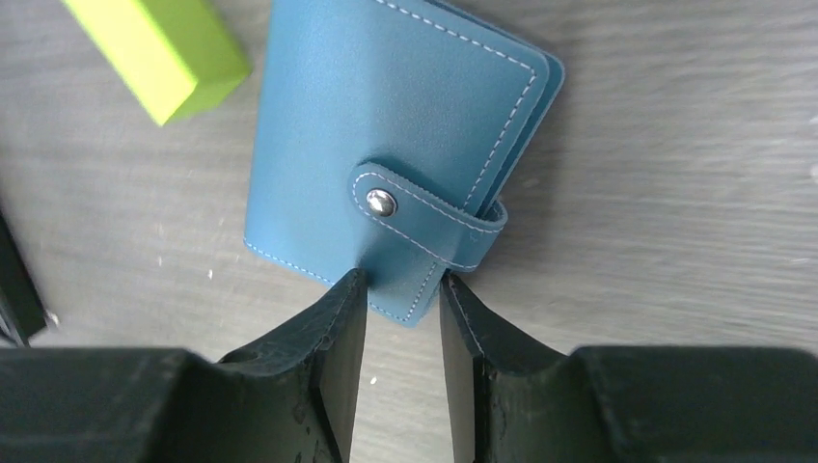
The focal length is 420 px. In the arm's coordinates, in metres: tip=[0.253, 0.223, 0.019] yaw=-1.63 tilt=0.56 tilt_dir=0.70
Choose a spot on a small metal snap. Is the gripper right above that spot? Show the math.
Small metal snap: pixel (382, 203)
Going straight down, the gripper lands at: (402, 280)
Error right in the image ≈ 0.000 m
Error up in the image ≈ 0.035 m
Image right, in the arm's axes = (cos(yaw), sin(yaw)) = (cos(-1.63), sin(-1.63)) = (-0.059, -0.998)
Image up, in the arm's axes = (-sin(yaw), cos(yaw)) = (0.998, -0.059)
Move = error right × image right + error up × image up = 0.000 × (-0.059, -0.998) + 0.035 × (0.998, -0.059) = (0.035, -0.002) m
Goal = tip + move = (0.253, 0.223) + (0.035, -0.002) = (0.288, 0.221) m
Distance to move = √(0.035² + (-0.002)²) = 0.035 m
Lined up (within 0.02 m)? 0.035 ≥ 0.02, so no
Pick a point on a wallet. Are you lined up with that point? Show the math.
Wallet: pixel (407, 92)
Going straight down, the gripper lands at: (402, 280)
Error right in the image ≈ 0.007 m
Error up in the image ≈ 0.067 m
Image right, in the arm's axes = (cos(yaw), sin(yaw)) = (cos(-1.63), sin(-1.63)) = (-0.059, -0.998)
Image up, in the arm's axes = (-sin(yaw), cos(yaw)) = (0.998, -0.059)
Move = error right × image right + error up × image up = 0.007 × (-0.059, -0.998) + 0.067 × (0.998, -0.059) = (0.066, -0.011) m
Goal = tip + move = (0.253, 0.223) + (0.066, -0.011) = (0.319, 0.212) m
Distance to move = √(0.066² + (-0.011)²) = 0.067 m
Lined up (within 0.02 m)? 0.067 ≥ 0.02, so no
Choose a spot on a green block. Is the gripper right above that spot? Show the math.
Green block: pixel (169, 45)
Going straight down, the gripper lands at: (402, 280)
Error right in the image ≈ -0.066 m
Error up in the image ≈ 0.076 m
Image right, in the arm's axes = (cos(yaw), sin(yaw)) = (cos(-1.63), sin(-1.63)) = (-0.059, -0.998)
Image up, in the arm's axes = (-sin(yaw), cos(yaw)) = (0.998, -0.059)
Move = error right × image right + error up × image up = -0.066 × (-0.059, -0.998) + 0.076 × (0.998, -0.059) = (0.080, 0.061) m
Goal = tip + move = (0.253, 0.223) + (0.080, 0.061) = (0.333, 0.284) m
Distance to move = √(0.080² + 0.061²) = 0.101 m
Lined up (within 0.02 m)? 0.101 ≥ 0.02, so no
